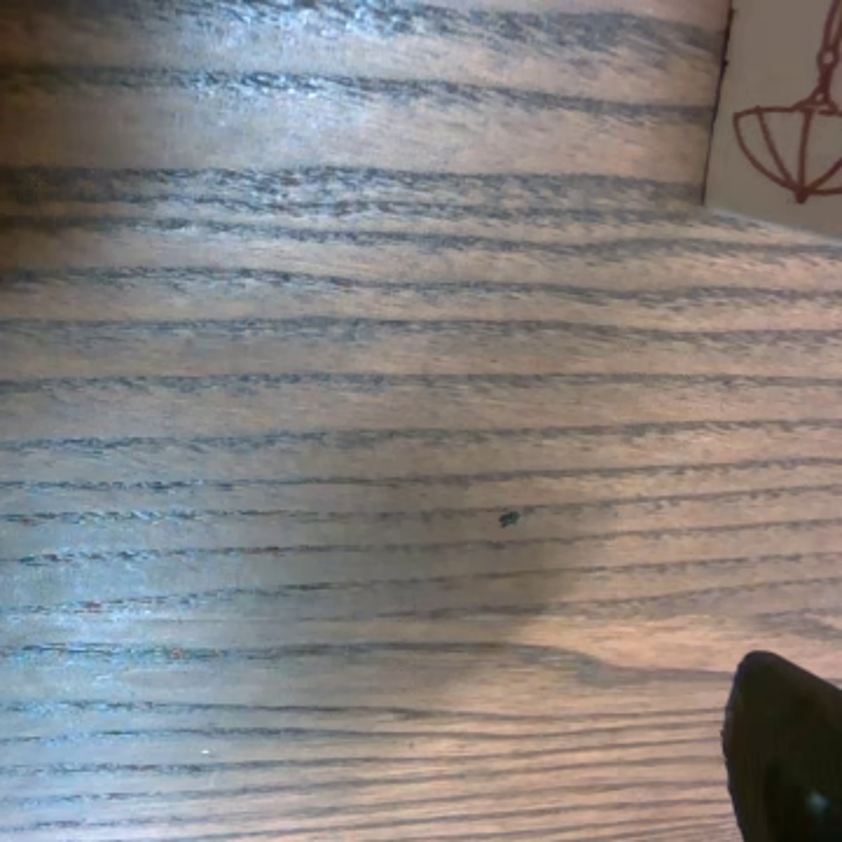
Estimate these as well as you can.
The left/right displacement of the red umbrella drawing relative to the tool tip is 5 centimetres right.
In the camera picture, the jaws need to travel toward the red umbrella drawing by going up.
